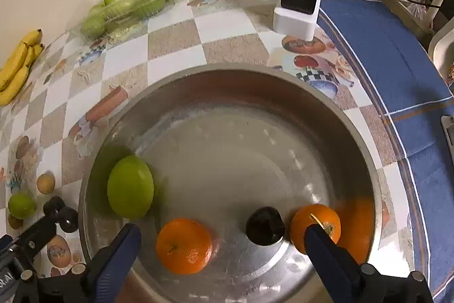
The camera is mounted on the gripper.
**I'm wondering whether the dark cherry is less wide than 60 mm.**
yes

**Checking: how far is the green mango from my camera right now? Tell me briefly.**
Maybe 144 mm.

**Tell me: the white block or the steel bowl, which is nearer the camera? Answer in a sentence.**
The steel bowl is closer to the camera.

